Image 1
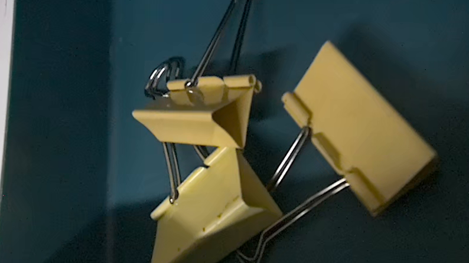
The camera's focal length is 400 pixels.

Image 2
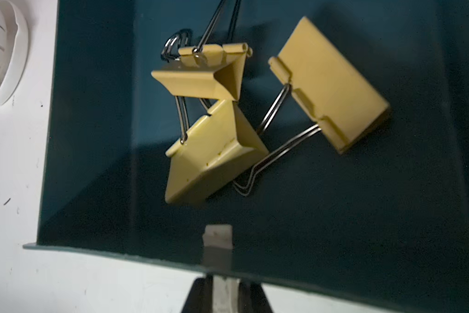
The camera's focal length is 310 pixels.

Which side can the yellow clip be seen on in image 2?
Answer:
Right
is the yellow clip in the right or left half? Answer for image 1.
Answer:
Right
